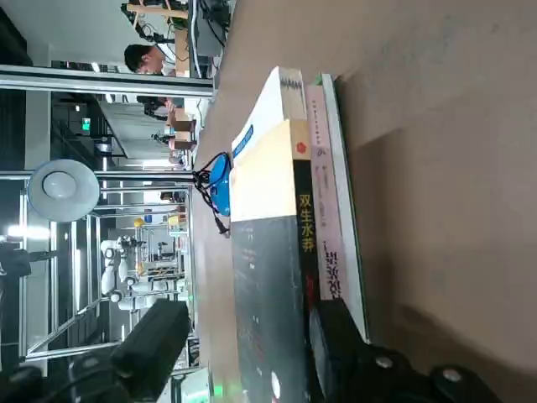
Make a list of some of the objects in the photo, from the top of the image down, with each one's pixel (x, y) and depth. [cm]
white book: [281, 98], 19.9 cm
round white lamp: [62, 191], 58.5 cm
white book: [333, 280], 19.4 cm

